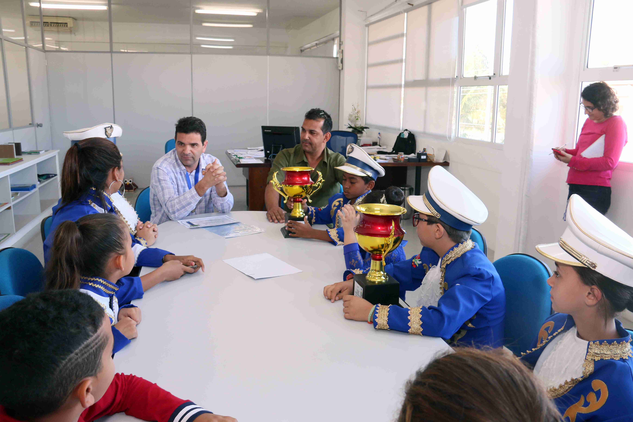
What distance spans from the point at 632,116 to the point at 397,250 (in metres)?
2.24

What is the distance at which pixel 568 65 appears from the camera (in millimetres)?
3443

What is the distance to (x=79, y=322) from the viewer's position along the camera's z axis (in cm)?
84

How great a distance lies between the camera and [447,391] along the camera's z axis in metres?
0.58

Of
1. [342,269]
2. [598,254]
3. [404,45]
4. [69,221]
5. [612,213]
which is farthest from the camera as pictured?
[404,45]

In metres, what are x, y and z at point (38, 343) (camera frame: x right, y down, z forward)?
(-0.47, 0.22, 0.78)

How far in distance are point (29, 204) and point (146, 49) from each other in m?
3.15

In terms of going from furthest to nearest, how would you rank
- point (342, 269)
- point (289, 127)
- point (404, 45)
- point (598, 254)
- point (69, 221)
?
point (404, 45), point (289, 127), point (342, 269), point (69, 221), point (598, 254)

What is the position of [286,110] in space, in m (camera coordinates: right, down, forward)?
(-0.50, -1.67, 7.65)

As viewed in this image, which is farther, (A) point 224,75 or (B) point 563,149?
(A) point 224,75

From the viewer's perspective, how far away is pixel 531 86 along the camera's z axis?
133 inches

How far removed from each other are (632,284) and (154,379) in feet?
3.75

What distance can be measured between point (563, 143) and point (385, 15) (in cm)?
373

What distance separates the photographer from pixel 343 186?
8.21 feet

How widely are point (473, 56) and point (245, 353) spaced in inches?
173

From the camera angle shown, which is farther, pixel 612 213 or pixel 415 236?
pixel 415 236

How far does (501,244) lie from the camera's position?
3.75 metres

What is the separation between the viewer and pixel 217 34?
23.8ft

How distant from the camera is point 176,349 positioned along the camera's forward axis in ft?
4.14

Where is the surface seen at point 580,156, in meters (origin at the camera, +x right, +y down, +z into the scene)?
(1.81, -0.37, 3.15)

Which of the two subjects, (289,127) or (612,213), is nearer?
(612,213)

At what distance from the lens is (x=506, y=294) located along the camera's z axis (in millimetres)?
1616

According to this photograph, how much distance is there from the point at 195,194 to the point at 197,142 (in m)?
0.42
